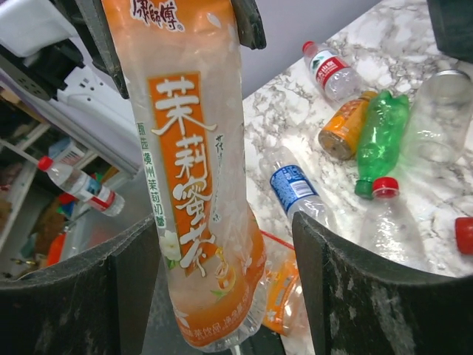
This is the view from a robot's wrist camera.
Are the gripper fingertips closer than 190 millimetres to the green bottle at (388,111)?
no
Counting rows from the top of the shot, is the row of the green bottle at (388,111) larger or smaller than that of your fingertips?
smaller
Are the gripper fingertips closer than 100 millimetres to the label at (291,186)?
no
